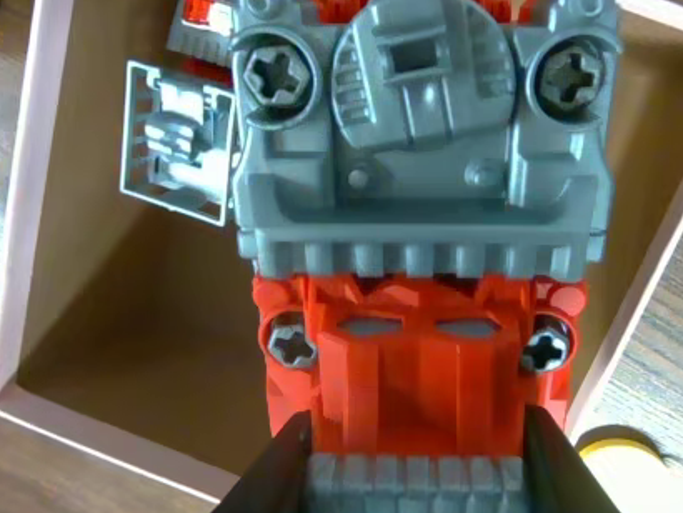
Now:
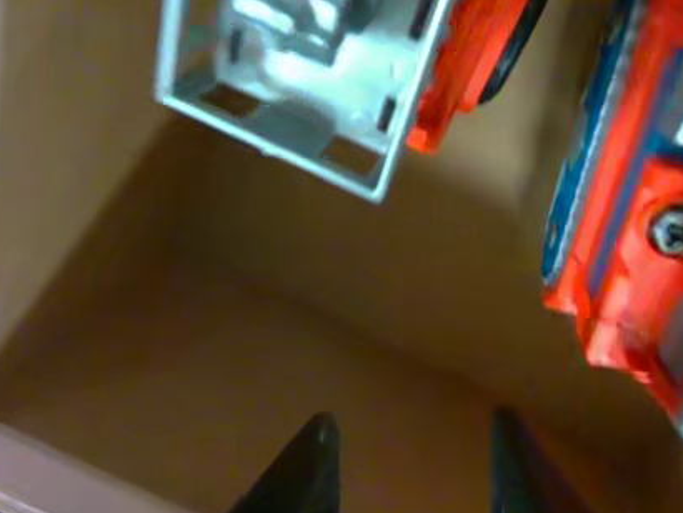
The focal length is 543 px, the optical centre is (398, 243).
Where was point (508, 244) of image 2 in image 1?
hidden
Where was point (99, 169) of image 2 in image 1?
[97, 243]
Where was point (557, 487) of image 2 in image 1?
on the gripper
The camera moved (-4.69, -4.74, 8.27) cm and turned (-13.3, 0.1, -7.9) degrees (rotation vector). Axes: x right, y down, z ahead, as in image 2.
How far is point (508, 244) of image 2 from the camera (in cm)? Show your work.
In image 1: hidden, so can't triangulate
Estimated depth ≈ 17.4 cm
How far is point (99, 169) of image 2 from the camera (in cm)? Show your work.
In image 1: (97, 243)
Lens distortion: small
Without the rotation = (97, 243) rotated by (13.3, -0.1, 7.9) degrees = (97, 71)
Parallax in y = 71 - 169 = -98 px
Pixels from centre = 71 - 243 = -172 px
Depth = (focal length × move down - pixels from centre × move ahead) / parallax = (543 × (-4.74) - (-172) × 8.27) / (-98) = (-2573.82 - (-1422.44)) / (-98) = -1151.38 / (-98) = 11.7 cm
